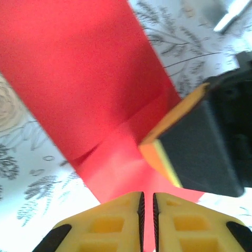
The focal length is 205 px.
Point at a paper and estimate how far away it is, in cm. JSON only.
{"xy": [75, 68], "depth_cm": 13.4}
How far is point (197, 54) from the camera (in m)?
0.176
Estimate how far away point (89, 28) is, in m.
0.138
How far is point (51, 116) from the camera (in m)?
0.128
